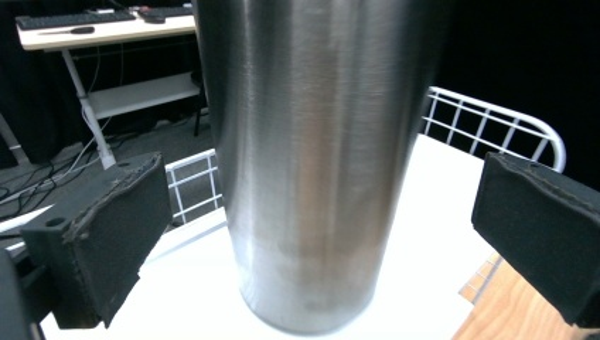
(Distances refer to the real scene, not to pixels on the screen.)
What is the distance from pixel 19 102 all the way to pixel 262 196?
2096mm

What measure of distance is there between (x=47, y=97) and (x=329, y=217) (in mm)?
2136

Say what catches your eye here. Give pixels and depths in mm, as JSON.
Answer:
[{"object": "shelf", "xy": [440, 213], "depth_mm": 233}]

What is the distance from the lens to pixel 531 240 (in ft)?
0.234

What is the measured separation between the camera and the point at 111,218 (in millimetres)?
65

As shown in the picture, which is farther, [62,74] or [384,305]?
[62,74]

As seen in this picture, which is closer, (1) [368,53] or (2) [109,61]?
(1) [368,53]

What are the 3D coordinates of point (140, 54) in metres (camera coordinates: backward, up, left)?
(-1.826, 0.689, 0.947)

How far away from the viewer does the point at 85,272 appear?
0.058m

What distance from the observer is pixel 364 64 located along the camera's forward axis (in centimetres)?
8.4

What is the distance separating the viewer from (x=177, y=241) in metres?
0.208

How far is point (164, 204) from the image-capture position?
86 mm

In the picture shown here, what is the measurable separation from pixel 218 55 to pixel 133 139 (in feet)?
7.036

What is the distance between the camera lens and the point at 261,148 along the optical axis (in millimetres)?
101

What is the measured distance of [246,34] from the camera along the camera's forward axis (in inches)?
3.29

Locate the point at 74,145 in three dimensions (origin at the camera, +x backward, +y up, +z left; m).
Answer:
(-1.911, 0.152, 1.411)

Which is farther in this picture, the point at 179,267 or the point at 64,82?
the point at 64,82

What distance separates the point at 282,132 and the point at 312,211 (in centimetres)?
3.2
